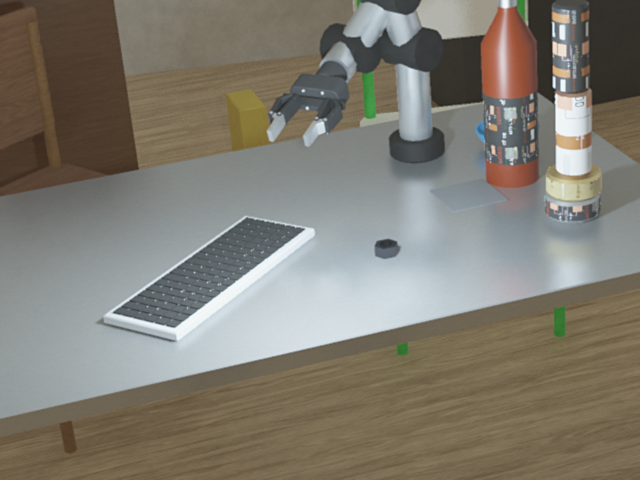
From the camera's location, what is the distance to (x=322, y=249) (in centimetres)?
222.9

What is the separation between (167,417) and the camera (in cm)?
330.4

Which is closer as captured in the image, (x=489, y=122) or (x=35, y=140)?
(x=489, y=122)

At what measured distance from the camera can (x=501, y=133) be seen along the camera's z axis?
233.9cm

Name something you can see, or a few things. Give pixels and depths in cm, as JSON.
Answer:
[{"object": "nut", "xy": [386, 248], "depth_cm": 217.5}]

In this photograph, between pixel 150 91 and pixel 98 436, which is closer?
pixel 98 436

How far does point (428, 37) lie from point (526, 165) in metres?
0.27

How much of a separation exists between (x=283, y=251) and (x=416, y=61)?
0.43 meters

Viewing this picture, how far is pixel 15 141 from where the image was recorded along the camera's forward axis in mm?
3391

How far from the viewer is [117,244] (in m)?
2.31

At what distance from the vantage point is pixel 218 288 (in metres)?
2.10

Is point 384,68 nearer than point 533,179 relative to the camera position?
No

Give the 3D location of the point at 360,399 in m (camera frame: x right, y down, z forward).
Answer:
(0.092, 0.361, 3.304)

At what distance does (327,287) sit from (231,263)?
15.8 cm

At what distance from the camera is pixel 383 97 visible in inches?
199.37

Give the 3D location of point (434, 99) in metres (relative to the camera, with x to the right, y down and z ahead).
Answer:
(0.390, -0.478, 4.961)

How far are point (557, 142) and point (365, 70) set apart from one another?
39.0 centimetres

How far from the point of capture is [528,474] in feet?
9.81
